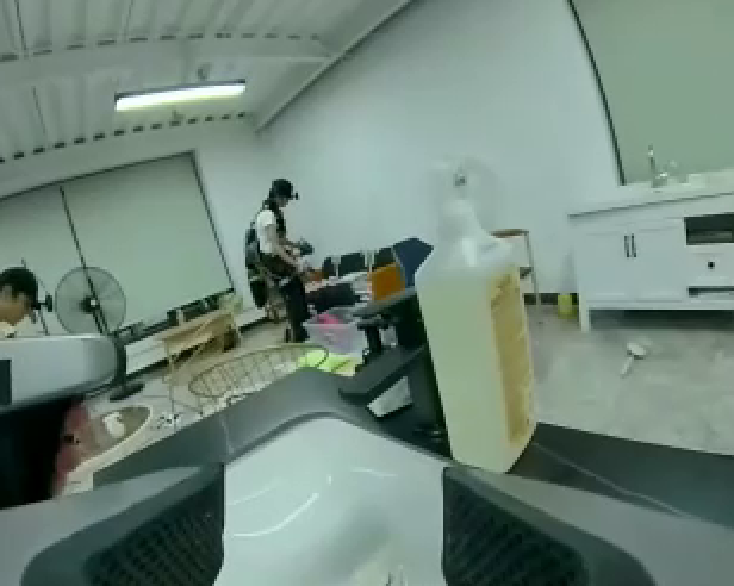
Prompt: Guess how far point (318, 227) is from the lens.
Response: 4.55 m

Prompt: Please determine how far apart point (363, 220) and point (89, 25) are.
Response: 3.11 m

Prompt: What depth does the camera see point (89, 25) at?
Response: 1.72 m

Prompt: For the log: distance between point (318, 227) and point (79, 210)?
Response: 3.03 m

